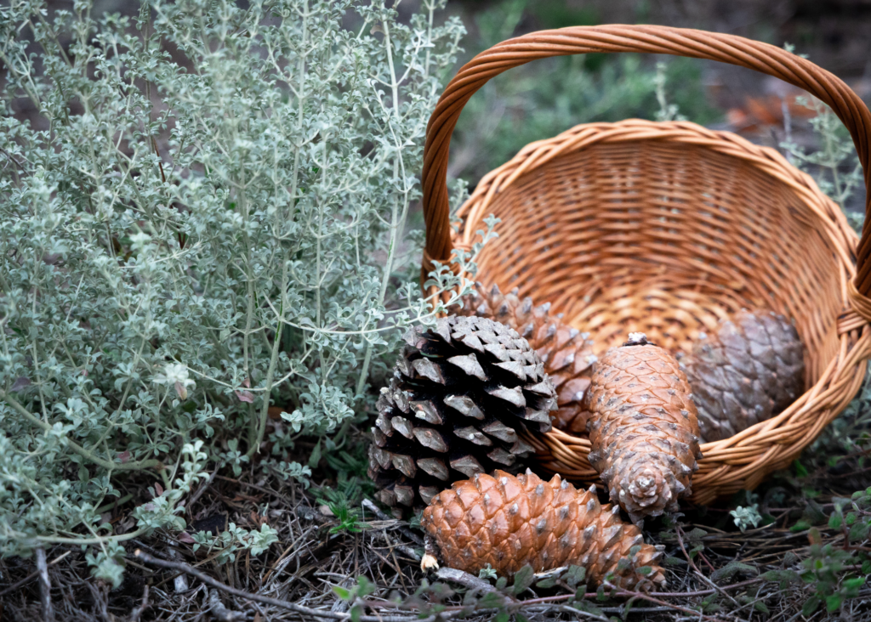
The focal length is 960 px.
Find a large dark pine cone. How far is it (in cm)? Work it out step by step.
Position in the image: (457, 408)
Endpoints: (378, 497), (522, 338)
Apparent size = √((522 - 378)² + (497 - 338)²) = 215 px
Real size ≈ 11.5 cm
Distance from the camera = focal length · real size / apparent size = 960 · 11.5 / 215 = 51.3 cm
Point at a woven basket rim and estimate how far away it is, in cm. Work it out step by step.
Position in the image: (657, 133)
Endpoints: (490, 172), (841, 210)
Apparent size = √((841 - 490)² + (210 - 172)²) = 353 px
Real size ≈ 23.2 cm
Distance from the camera = focal length · real size / apparent size = 960 · 23.2 / 353 = 63.1 cm
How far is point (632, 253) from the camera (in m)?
0.71
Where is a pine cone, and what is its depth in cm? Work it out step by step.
Position in the image: (534, 529)
Endpoints: (424, 512), (659, 552)
Apparent size = √((659 - 424)² + (552 - 512)²) = 238 px
Real size ≈ 12.0 cm
Distance from the camera = focal length · real size / apparent size = 960 · 12.0 / 238 = 48.4 cm
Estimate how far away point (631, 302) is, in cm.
69.6
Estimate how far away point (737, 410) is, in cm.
57.6
